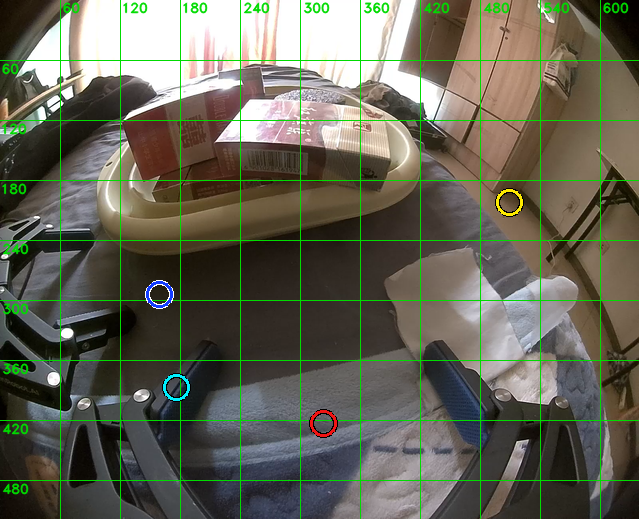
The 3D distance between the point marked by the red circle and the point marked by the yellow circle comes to 1842 millimetres.
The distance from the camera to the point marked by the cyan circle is 68 millimetres.
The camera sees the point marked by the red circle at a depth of 87 millimetres.
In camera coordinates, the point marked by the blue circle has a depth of 120 millimetres.
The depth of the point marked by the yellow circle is 1298 millimetres.
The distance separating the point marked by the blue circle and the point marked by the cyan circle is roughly 73 millimetres.
